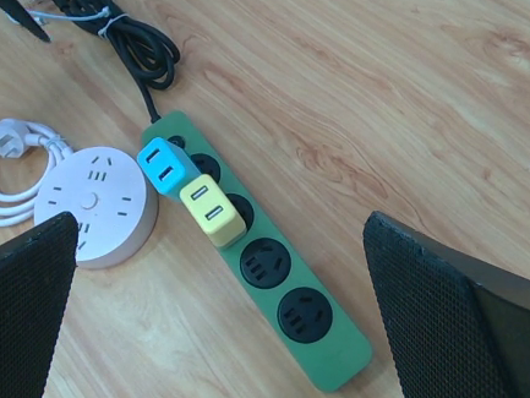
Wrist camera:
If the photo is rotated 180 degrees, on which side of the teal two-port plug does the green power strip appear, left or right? Left
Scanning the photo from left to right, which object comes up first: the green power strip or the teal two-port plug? The teal two-port plug
